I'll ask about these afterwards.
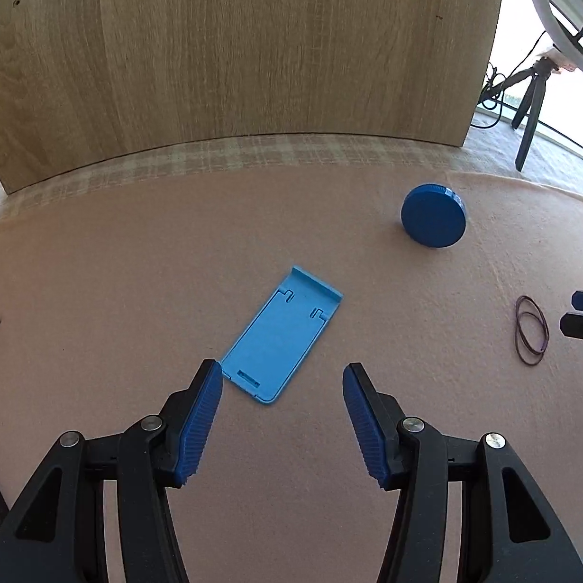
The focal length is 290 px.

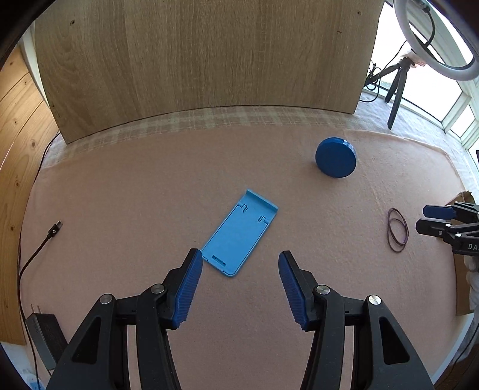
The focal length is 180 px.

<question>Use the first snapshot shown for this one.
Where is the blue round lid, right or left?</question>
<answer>Right</answer>
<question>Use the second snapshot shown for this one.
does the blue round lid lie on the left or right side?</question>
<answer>Right</answer>
